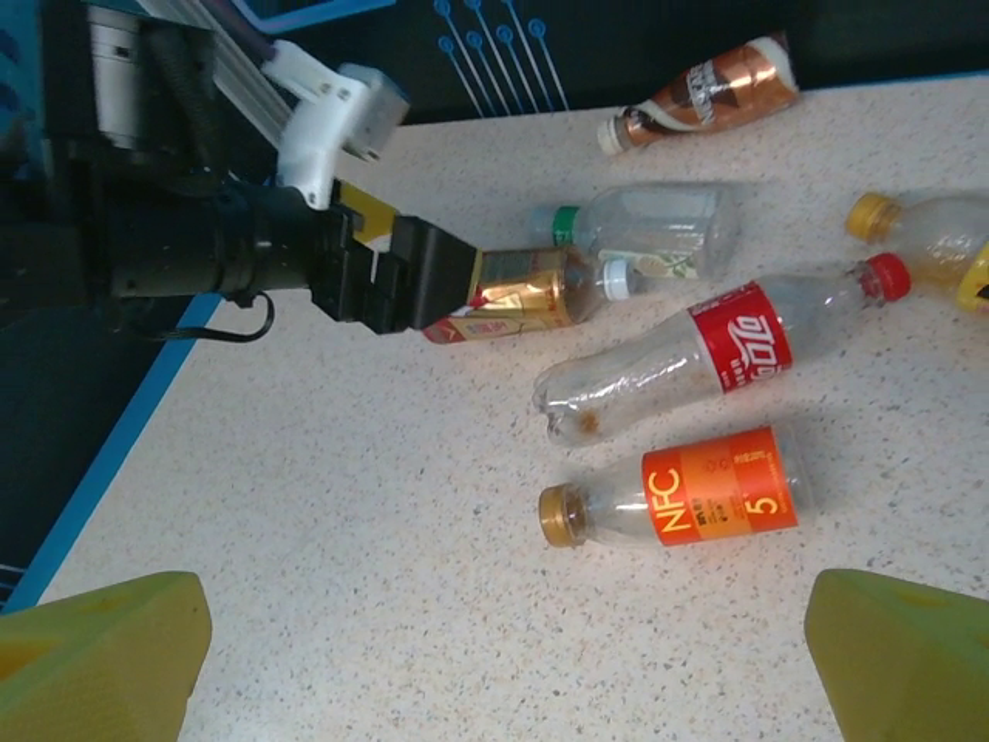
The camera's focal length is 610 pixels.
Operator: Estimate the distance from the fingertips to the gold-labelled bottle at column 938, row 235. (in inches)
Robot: roughly 15.1 inches
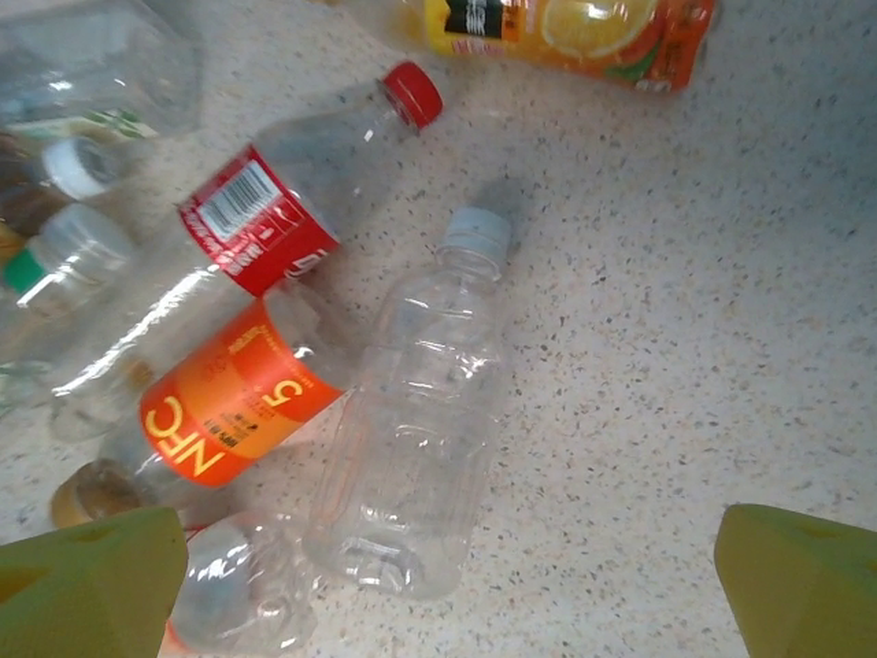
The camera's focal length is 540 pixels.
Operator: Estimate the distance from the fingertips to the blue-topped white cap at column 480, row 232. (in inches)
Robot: roughly 6.6 inches
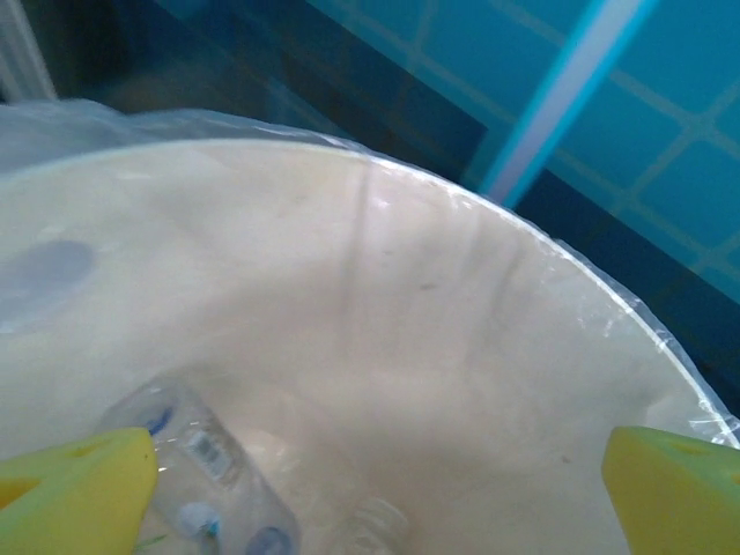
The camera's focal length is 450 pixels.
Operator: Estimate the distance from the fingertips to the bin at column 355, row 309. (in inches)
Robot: roughly 4.2 inches
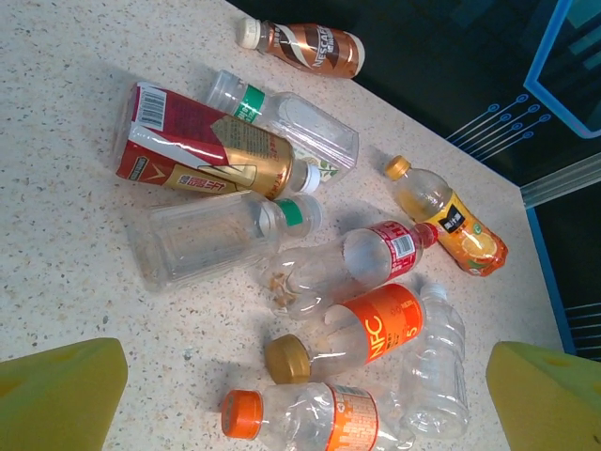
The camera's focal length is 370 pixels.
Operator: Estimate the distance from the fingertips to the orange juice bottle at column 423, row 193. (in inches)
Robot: roughly 16.2 inches
